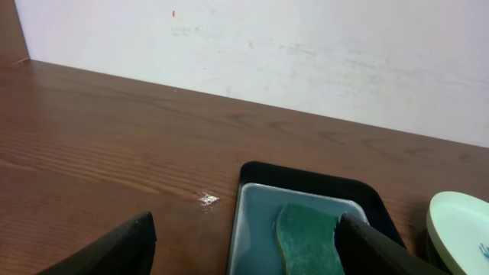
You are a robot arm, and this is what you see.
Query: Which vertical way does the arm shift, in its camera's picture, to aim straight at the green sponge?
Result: down
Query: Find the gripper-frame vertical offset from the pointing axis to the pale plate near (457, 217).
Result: down by 176 mm
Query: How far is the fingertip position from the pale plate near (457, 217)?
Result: 390 mm
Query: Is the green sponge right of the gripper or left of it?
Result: right
